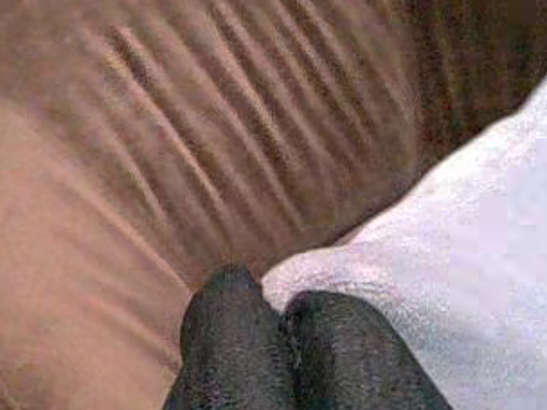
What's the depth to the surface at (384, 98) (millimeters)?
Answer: 793mm
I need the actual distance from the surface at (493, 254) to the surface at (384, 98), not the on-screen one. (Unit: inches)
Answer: 26.6in
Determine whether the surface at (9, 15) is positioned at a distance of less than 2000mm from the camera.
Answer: Yes
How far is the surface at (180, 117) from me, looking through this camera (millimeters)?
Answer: 686mm
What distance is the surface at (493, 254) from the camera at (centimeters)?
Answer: 13.3cm
